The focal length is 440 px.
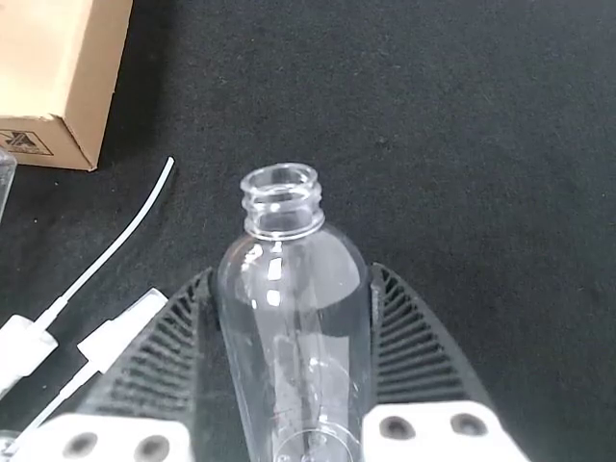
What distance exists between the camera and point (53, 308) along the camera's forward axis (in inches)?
8.02

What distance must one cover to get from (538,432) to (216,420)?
6.27 inches

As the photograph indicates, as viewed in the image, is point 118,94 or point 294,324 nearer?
point 294,324

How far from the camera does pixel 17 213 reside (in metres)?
0.22

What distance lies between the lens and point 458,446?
7.6 cm

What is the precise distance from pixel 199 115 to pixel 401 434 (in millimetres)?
218

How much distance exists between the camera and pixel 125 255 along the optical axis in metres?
0.22

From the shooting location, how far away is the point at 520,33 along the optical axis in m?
0.31

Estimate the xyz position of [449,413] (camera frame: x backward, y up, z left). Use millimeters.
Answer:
(-81, -35, -27)

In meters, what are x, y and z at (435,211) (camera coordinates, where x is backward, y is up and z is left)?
(-0.254, 0.008, -0.077)

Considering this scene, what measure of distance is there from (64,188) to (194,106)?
84mm

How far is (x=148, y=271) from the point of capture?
222 mm

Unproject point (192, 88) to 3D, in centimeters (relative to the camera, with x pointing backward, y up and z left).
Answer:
(-26.0, 8.2, 6.5)

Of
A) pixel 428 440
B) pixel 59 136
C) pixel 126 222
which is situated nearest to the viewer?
pixel 428 440

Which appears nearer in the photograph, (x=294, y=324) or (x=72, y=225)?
(x=294, y=324)

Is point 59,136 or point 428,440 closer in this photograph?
point 428,440

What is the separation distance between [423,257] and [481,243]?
0.121 ft

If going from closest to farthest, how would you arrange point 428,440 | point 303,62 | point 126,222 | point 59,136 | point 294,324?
point 428,440 → point 294,324 → point 59,136 → point 126,222 → point 303,62

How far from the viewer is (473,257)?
24.7 cm

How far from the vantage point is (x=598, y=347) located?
23.8cm

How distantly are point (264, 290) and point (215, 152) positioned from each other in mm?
150

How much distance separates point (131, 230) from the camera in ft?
0.74

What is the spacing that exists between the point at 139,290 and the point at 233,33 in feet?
0.56
